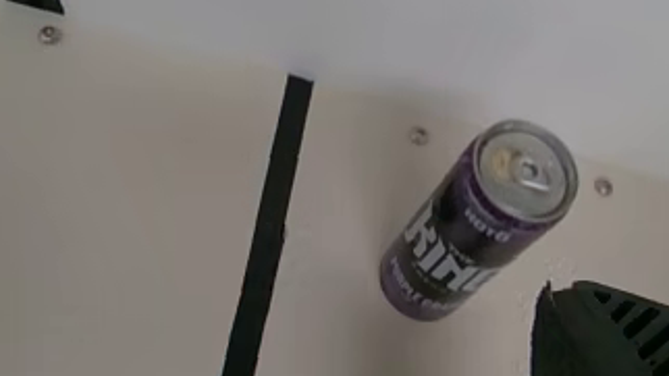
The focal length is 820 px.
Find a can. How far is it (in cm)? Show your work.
Location: (512, 183)
Endpoints: (440, 186), (514, 259)
Apparent size = √((514 − 440)² + (259 − 186)²) = 104 px
Actual size ≈ 5.2 cm
Distance from the camera = focal length × actual size ÷ apparent size = 820 × 5.2 ÷ 104 = 41.0 cm
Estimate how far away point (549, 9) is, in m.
0.468
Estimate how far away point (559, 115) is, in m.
0.554
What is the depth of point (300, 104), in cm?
55.6
